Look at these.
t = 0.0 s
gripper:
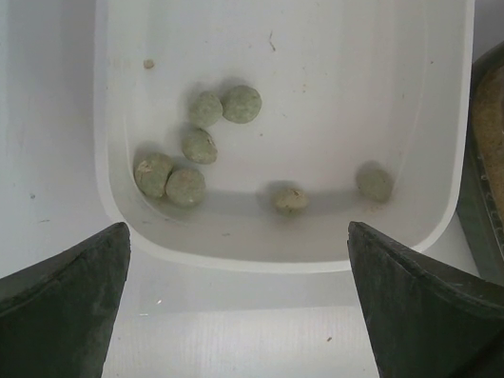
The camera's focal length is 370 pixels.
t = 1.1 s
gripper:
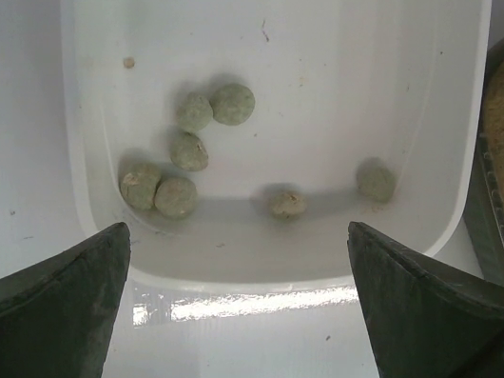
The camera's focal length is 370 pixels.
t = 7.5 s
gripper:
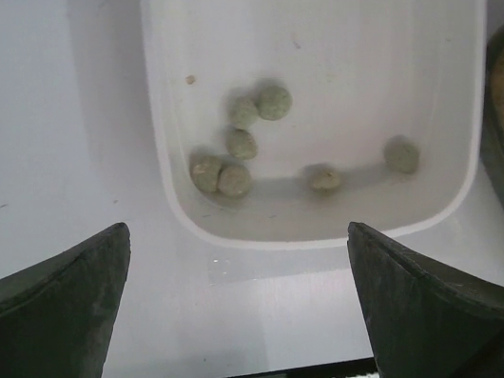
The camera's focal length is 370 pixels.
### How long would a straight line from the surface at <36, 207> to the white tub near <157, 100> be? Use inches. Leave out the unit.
7.4

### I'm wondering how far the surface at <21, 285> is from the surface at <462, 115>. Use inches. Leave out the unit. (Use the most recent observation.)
14.0

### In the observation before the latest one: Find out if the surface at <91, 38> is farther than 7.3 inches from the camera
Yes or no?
Yes

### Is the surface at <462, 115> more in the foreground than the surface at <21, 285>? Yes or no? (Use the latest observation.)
No

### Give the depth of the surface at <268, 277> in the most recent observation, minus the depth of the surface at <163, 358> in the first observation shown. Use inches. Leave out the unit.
3.2

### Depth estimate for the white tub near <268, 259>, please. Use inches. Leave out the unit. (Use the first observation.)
10.4

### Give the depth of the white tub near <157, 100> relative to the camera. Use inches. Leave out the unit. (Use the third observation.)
11.3

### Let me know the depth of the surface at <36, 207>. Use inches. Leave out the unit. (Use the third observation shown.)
14.5

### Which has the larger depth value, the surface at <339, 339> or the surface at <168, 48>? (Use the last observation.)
surface at <339, 339>

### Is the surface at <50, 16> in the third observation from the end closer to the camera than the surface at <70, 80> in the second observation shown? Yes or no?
No

